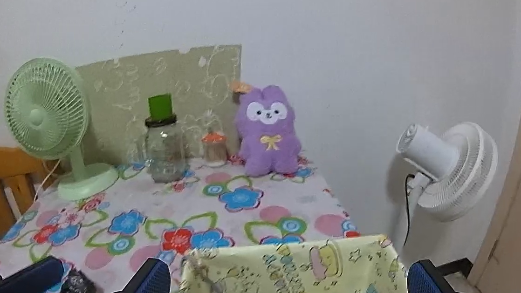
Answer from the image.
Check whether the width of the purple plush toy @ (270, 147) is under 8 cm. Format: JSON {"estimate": false}
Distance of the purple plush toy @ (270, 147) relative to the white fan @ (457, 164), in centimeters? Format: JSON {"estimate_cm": 47.1}
